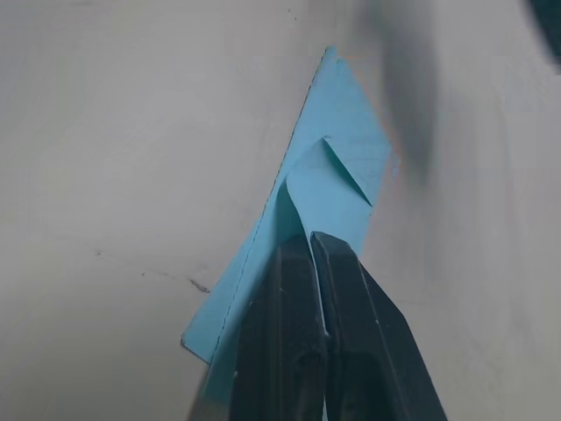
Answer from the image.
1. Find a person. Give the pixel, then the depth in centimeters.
I don't see any person in this image.
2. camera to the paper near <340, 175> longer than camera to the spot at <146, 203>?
Yes.
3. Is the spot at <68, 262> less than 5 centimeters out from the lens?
No.
